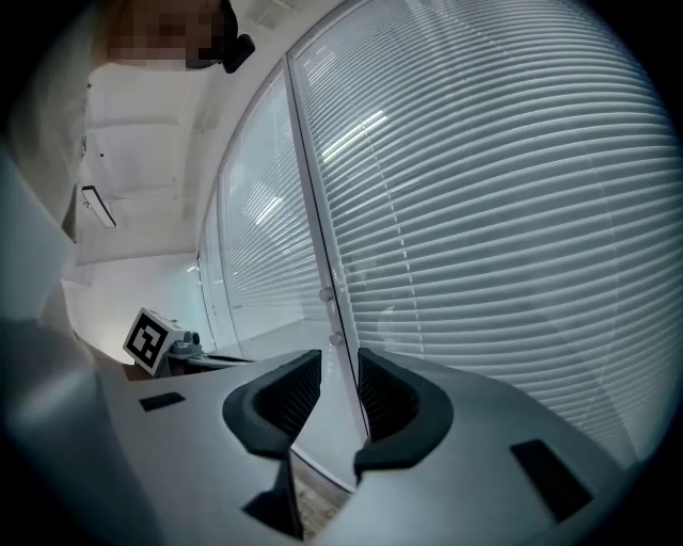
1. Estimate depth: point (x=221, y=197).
about 108.9 centimetres
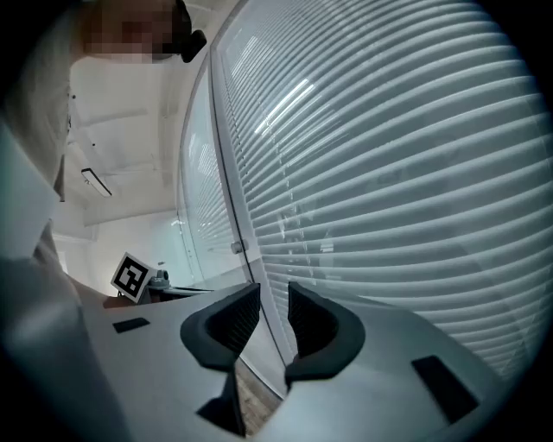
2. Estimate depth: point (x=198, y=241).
about 93.5 centimetres
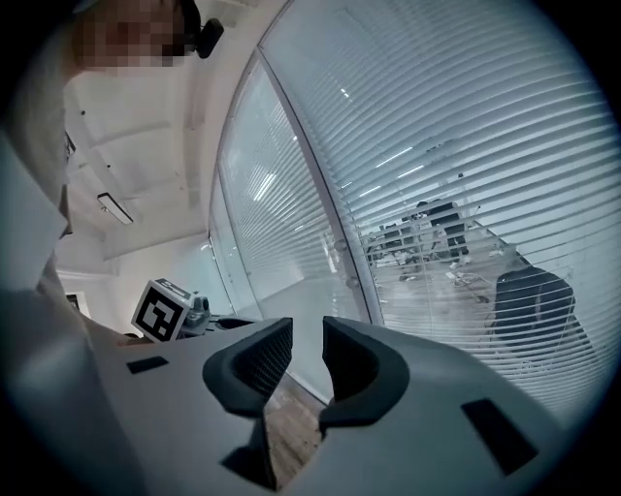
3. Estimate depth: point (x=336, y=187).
about 39.0 centimetres
